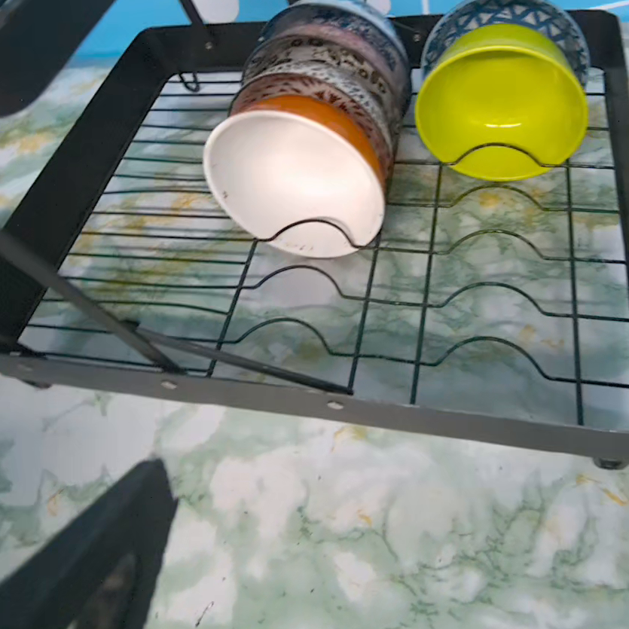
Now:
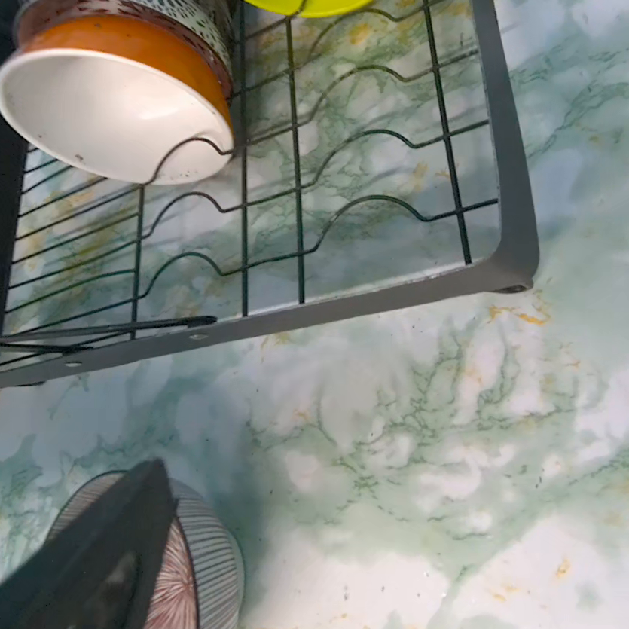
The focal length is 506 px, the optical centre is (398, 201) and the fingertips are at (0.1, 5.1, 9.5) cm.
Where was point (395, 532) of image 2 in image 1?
out of view
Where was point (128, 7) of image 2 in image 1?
[358, 110]
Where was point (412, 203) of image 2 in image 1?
[534, 358]
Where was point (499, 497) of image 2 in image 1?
out of view
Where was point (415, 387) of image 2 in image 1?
[493, 526]
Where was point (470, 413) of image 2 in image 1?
[545, 568]
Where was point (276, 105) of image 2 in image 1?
[397, 224]
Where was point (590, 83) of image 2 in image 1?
out of view
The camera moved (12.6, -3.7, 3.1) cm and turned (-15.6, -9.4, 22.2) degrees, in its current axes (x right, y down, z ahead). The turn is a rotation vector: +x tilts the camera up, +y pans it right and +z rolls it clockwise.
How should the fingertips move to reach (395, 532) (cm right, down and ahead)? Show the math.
Same point in image 1: out of view, so can't triangulate
Depth by eye ~ 22.9 cm
Right of the camera ~ -0.2 cm
Down from the camera ~ 14.1 cm
Offset = (right, down, depth) - fingertips = (-0.2, 14.1, 22.9) - (0.1, 5.1, 9.5) = (-0.3, 9.0, 13.4) cm
Between the fingers? no
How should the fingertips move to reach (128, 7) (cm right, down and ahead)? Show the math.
Same point in image 1: (358, 110)
Lens distortion: small
Without the rotation = (358, 110) rotated by (15.6, 9.4, -22.2) degrees = (378, -31)
Parallax in x = 378 - 128 = 250 px
Pixels from centre = 378 - 398 = -20 px
Depth = (focal length * move right - pixels from centre * move ahead) / parallax = (506 * 12.6 - (-20) * 3.1) / 250 = (6375.6 - (-62)) / 250 = 6437.6 / 250 = 25.8 cm
Right of the camera ~ -13.9 cm
Down from the camera ~ -9.3 cm
Offset = (right, down, depth) - fingertips = (-13.9, -9.3, 25.8) - (0.1, 5.1, 9.5) = (-14.0, -14.4, 16.3) cm
Between the fingers? no
